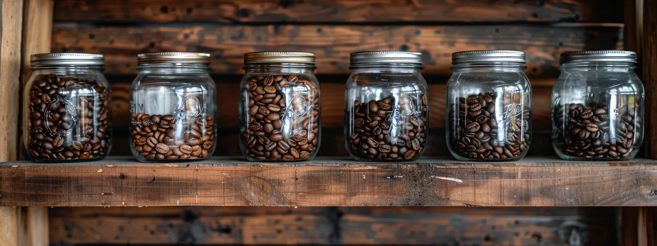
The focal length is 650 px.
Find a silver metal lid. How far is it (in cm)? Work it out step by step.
Position in the image: (599, 56)
Edge pixels: (561, 56), (636, 56)
Size in pixels = 636 − 561 = 75 px
Physical size ≈ 8.0 cm
Depth = focal length × physical size / size in pixels = 650 × 8.0 / 75 = 69.3 cm
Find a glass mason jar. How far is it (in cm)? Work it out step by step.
Position in the image: (488, 105)
Edge pixels: (489, 50), (489, 160)
Size in pixels = 160 − 50 = 110 px
Physical size ≈ 11.6 cm
Depth = focal length × physical size / size in pixels = 650 × 11.6 / 110 = 68.5 cm
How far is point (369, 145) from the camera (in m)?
0.68
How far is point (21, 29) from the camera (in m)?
0.75
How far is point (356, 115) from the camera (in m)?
0.69
